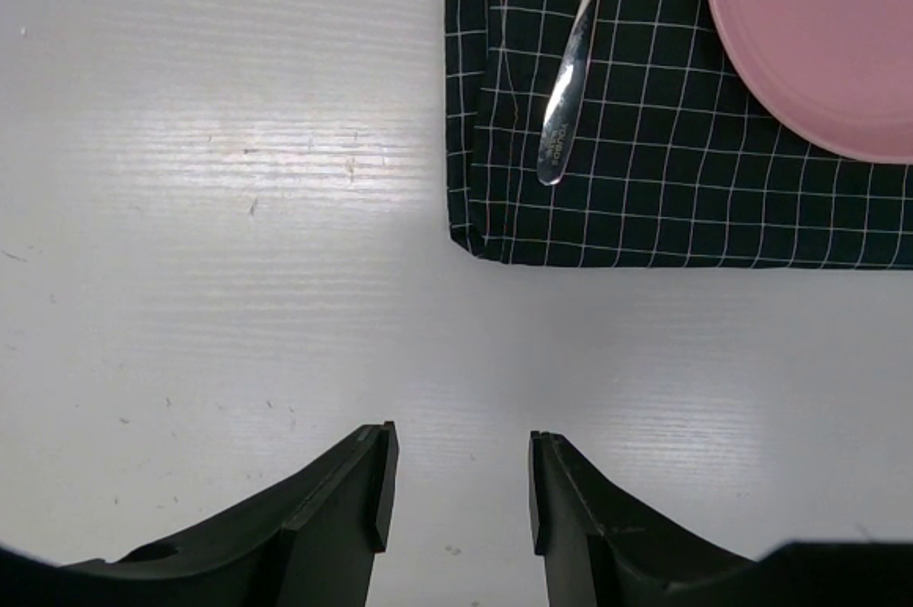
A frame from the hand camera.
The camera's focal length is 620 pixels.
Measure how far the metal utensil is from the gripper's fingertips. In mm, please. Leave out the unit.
190

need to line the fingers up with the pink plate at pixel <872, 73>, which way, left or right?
right

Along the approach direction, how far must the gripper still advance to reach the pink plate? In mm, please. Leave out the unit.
201

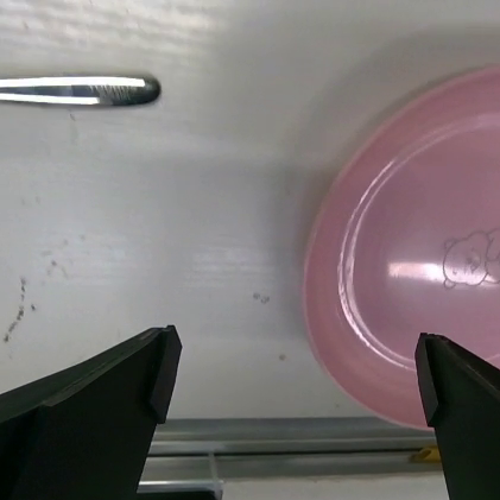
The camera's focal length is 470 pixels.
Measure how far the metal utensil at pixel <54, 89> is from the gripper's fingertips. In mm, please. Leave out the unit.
150

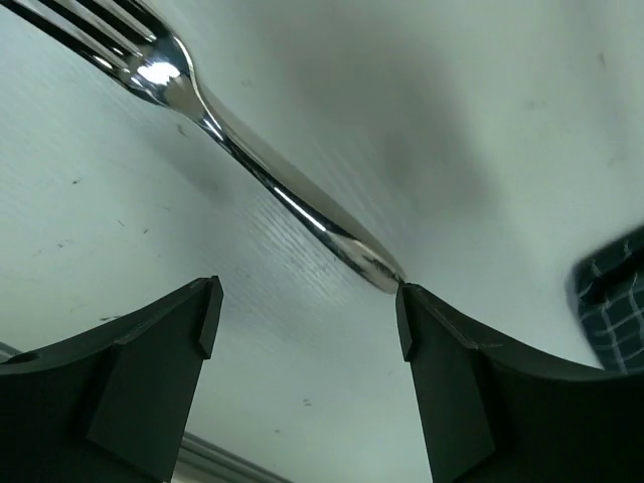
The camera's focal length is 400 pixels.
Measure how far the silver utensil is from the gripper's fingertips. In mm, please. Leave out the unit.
100

